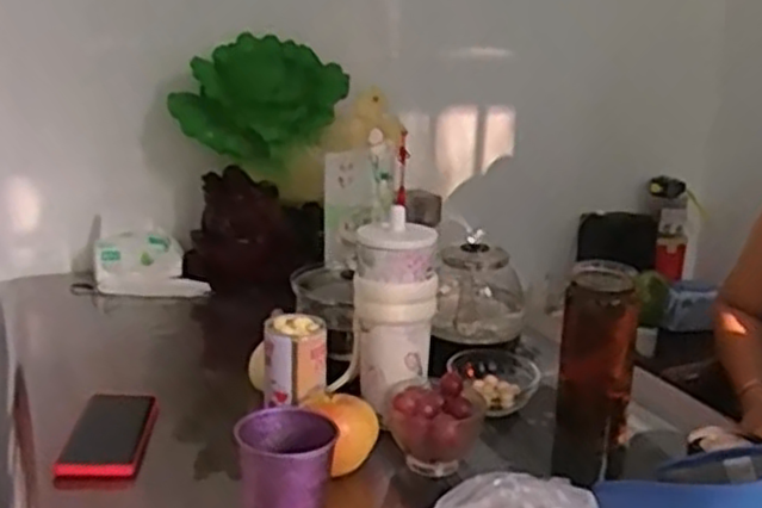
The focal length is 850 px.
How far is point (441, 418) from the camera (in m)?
0.82
